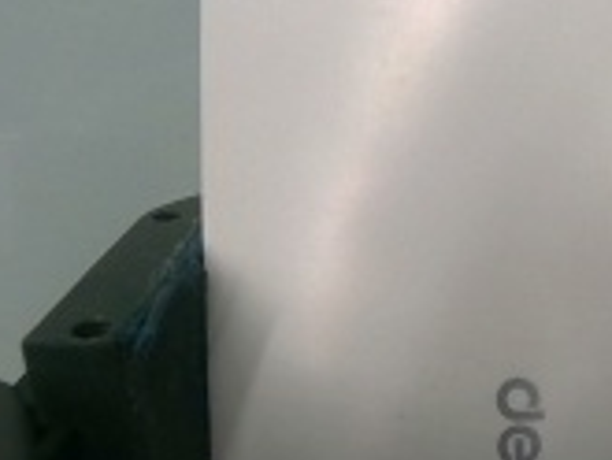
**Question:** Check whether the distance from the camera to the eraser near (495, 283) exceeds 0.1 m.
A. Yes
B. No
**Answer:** B. No

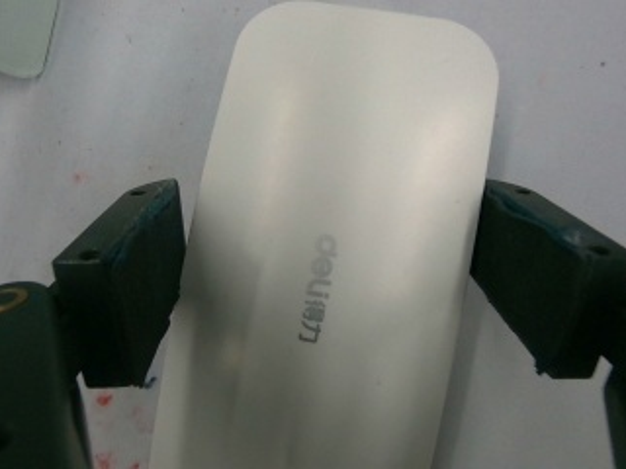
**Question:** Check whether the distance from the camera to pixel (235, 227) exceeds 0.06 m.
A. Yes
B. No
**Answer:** A. Yes

